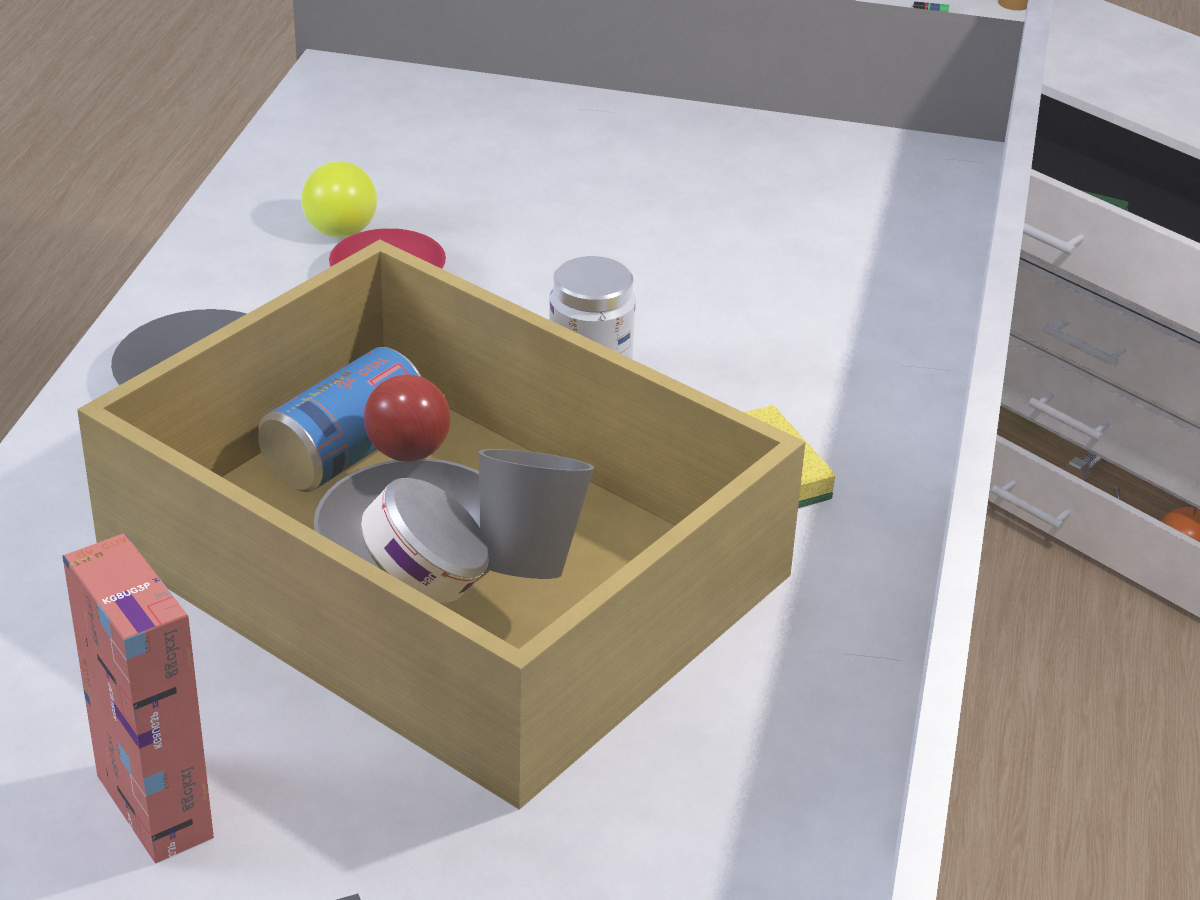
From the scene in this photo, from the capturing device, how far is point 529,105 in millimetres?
2070

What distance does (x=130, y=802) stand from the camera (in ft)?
4.177

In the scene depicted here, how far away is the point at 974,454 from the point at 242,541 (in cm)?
47.9

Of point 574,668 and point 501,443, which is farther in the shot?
point 501,443

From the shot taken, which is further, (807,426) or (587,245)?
(587,245)

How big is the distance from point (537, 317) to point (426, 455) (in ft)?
0.441

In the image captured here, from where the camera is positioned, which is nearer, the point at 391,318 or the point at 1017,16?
the point at 391,318

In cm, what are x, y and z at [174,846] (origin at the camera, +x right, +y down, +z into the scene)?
(-25.8, 24.1, 127.2)

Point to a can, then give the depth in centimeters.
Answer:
(425, 539), 134.5 centimeters

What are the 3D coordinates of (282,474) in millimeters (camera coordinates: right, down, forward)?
(-236, 18, 1558)

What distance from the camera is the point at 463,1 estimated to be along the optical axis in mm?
2083

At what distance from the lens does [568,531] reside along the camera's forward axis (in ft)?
4.596

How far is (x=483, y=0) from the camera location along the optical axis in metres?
2.077

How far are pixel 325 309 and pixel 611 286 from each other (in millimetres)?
220

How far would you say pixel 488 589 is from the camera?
4.855ft

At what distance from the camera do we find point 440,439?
1.505m

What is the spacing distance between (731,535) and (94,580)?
42.8cm

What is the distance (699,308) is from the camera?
1.785 m
